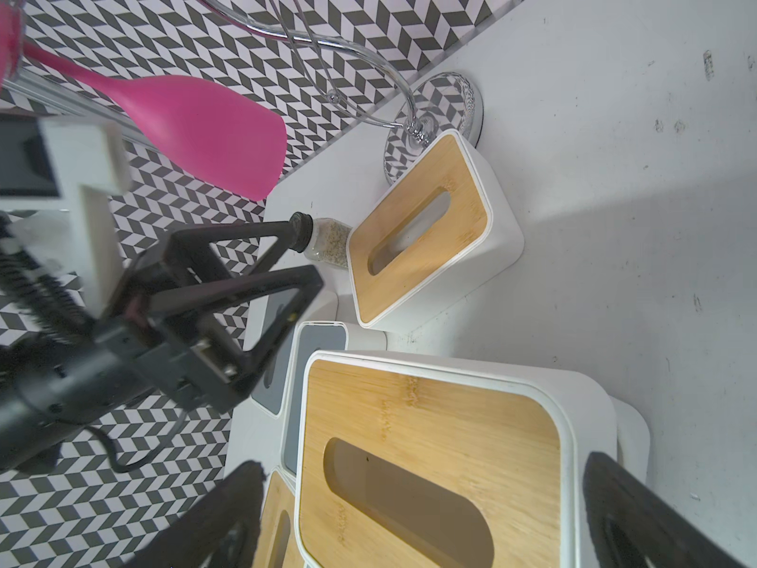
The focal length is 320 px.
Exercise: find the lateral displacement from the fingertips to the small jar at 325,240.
90mm left.
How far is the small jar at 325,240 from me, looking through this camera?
374mm.
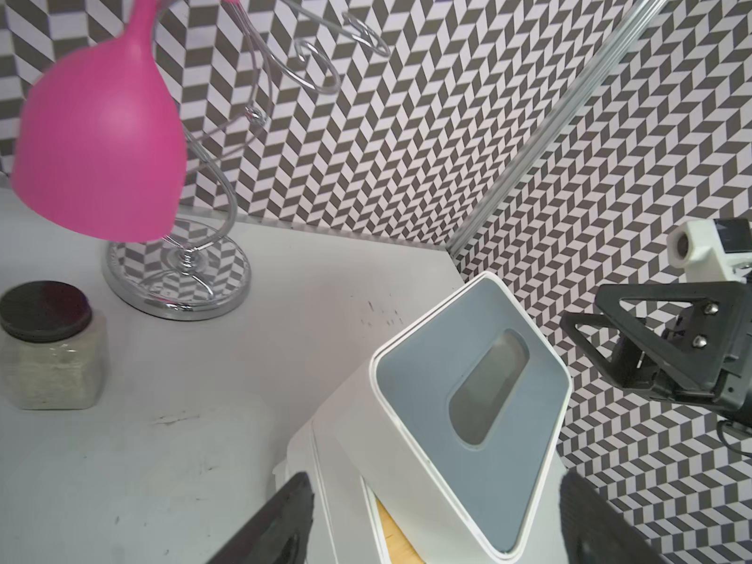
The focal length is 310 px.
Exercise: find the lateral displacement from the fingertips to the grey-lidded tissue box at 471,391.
38mm right.
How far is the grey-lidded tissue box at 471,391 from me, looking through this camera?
218mm.
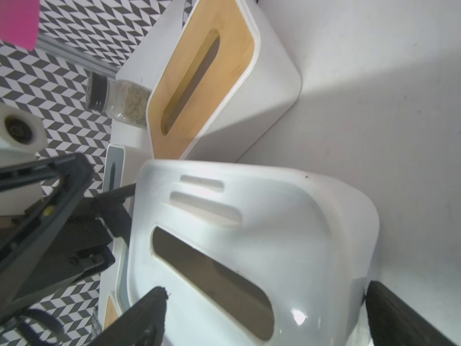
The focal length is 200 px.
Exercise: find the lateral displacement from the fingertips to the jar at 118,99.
170mm left.
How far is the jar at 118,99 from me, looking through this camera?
245mm.
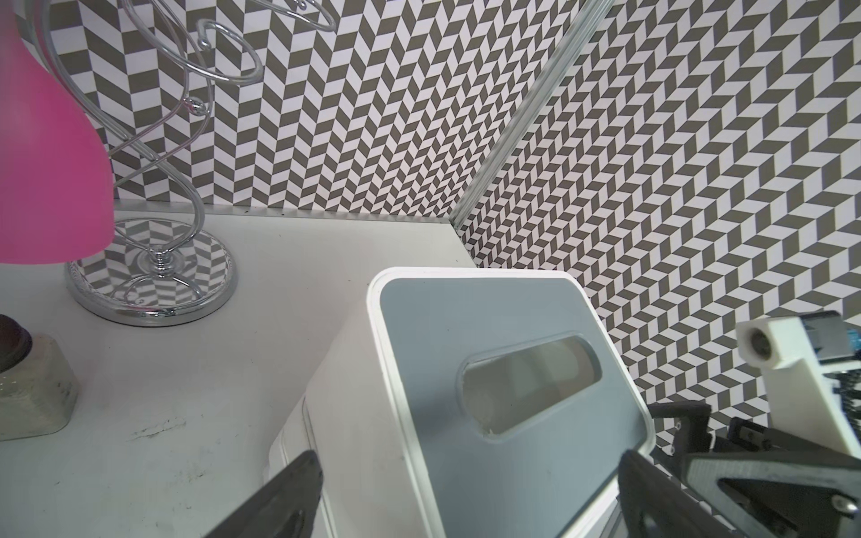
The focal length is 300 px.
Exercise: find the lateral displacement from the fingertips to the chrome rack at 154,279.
356mm left.
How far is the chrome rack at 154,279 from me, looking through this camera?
360mm.
